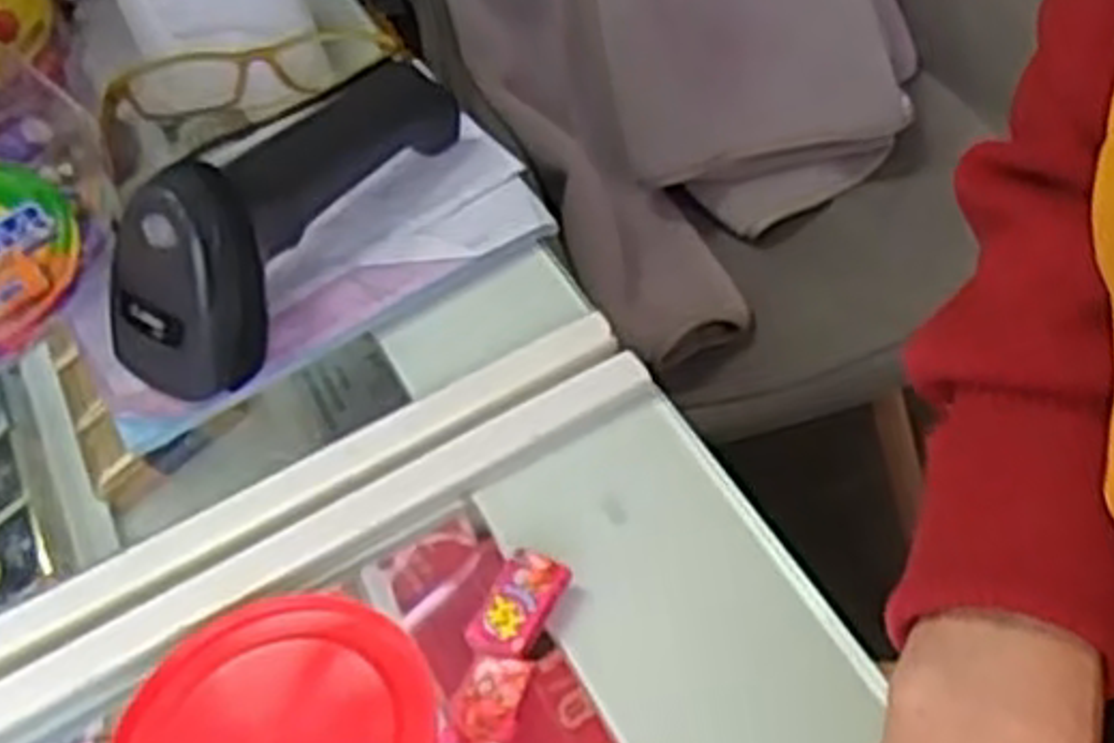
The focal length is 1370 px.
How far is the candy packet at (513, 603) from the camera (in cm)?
46.4
